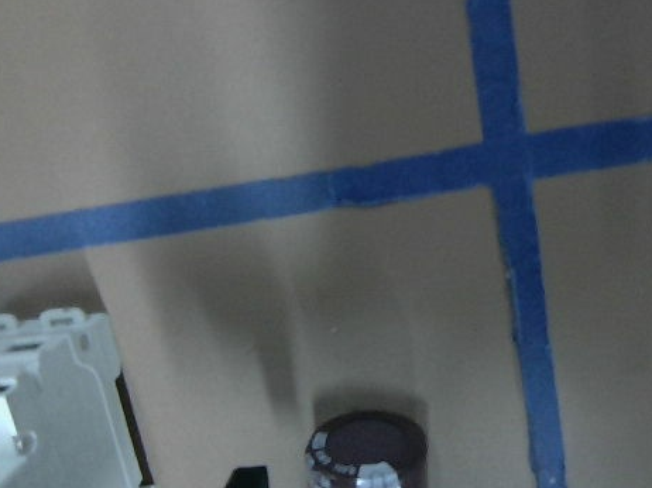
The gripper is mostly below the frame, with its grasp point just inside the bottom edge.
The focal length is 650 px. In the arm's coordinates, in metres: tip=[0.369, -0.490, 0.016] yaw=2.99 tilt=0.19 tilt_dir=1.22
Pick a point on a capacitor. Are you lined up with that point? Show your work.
Capacitor: pixel (363, 454)
Spot straight below the gripper: (461, 435)
Error right in the image: about -0.024 m
Error up in the image: about 0.007 m, ignoring height (the point only appears below the landing spot because of the viewpoint)
Image right, in the arm's axes = (cos(yaw), sin(yaw)) = (cos(2.99), sin(2.99)) = (-0.989, 0.151)
Image up, in the arm's axes = (-sin(yaw), cos(yaw)) = (-0.151, -0.989)
Move = error right * image right + error up * image up = -0.024 * (-0.989, 0.151) + 0.007 * (-0.151, -0.989) = (0.023, -0.011) m
Goal = tip + move = (0.369, -0.490) + (0.023, -0.011) = (0.392, -0.501) m
Length of the move = sqrt(0.023^2 + (-0.011)^2) = 0.025 m
Lined up (within 0.02 m)? 0.025 >= 0.02, so no
